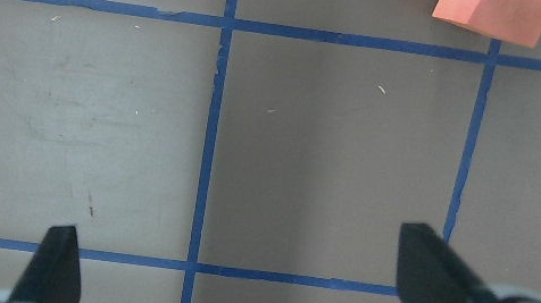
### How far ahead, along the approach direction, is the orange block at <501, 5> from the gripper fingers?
10.6 inches

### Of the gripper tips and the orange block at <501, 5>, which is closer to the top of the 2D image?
the orange block at <501, 5>

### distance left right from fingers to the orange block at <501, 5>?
right 8.4 inches

